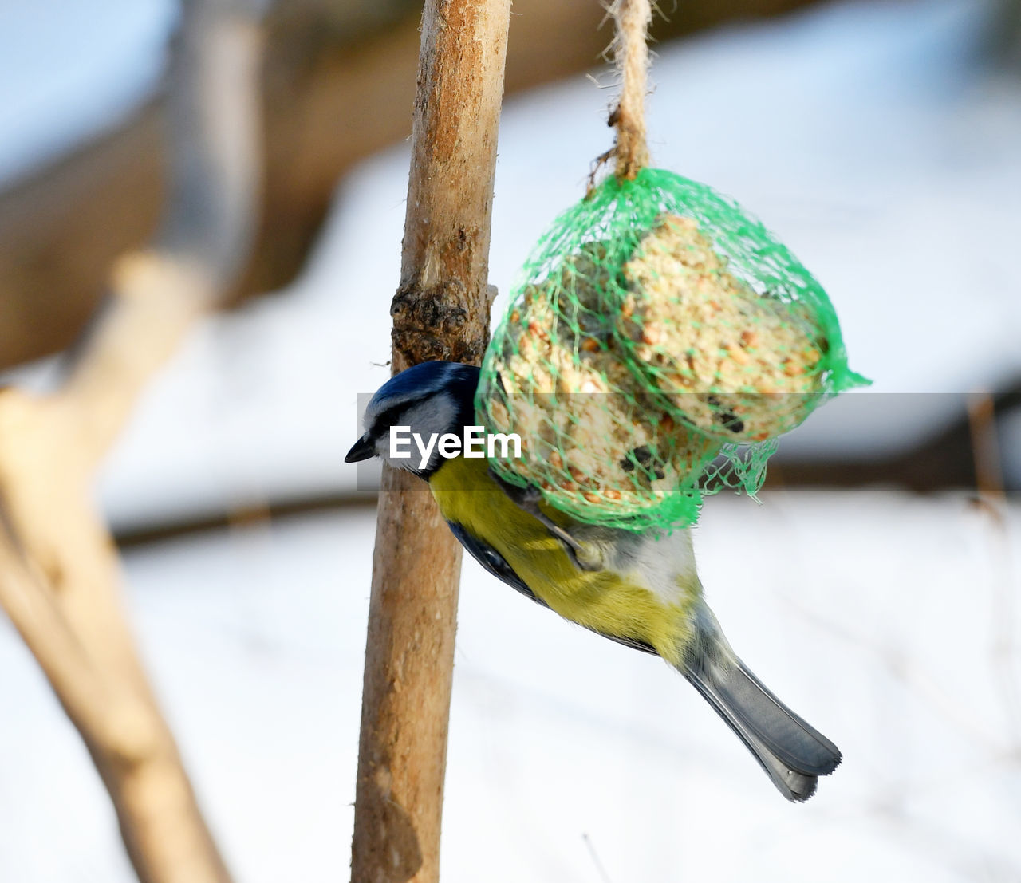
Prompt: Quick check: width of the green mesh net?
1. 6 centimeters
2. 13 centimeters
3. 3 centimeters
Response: 1.

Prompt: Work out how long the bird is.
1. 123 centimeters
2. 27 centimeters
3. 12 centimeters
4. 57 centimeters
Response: 3.

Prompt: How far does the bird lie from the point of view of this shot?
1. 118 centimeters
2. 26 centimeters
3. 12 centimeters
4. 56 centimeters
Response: 2.

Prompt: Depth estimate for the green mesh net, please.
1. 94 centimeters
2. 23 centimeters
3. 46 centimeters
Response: 2.

